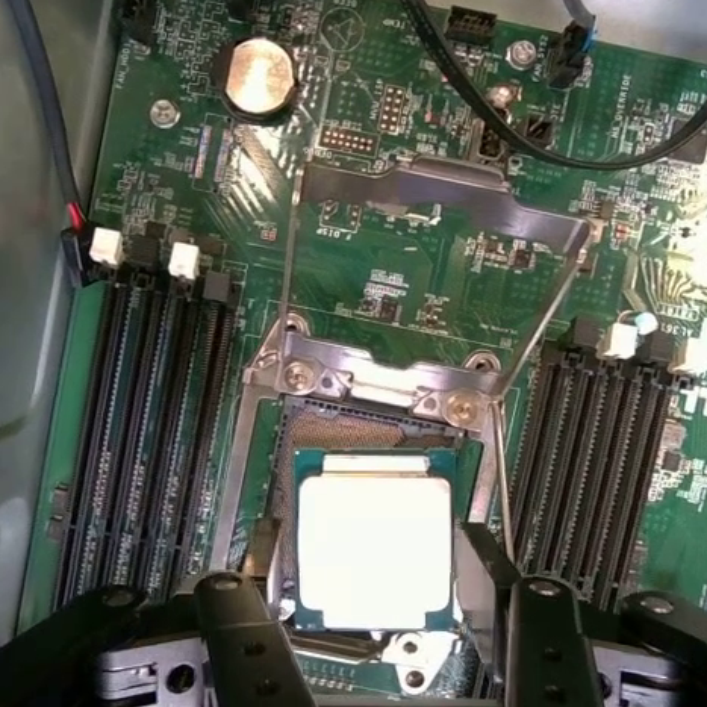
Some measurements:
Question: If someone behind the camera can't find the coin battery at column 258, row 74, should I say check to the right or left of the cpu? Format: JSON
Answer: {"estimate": "left"}

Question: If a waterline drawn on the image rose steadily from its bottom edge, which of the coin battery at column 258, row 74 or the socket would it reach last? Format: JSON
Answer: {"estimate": "the coin battery"}

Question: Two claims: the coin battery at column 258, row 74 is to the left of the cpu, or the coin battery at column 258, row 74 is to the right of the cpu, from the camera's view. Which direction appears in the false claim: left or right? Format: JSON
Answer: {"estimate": "right"}

